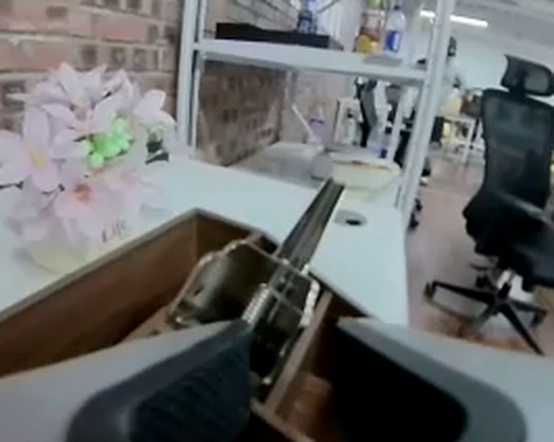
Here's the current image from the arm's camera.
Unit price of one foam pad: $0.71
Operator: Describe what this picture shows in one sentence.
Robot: A wrist or gripper camera looks over a white surface with a wooden box holding a shiny metallic object, beside pale pink flowers, with shelves, a brick wall and a black office chair in the background.
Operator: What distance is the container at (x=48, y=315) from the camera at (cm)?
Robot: 12.9
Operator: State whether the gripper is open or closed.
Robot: It is open.
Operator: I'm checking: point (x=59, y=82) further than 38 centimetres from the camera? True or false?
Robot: false
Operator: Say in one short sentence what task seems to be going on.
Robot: The gripper seems to be placing an item into a wooden box or taking one out of it.
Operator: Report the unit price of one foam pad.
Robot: One foam pad costs $0.71.
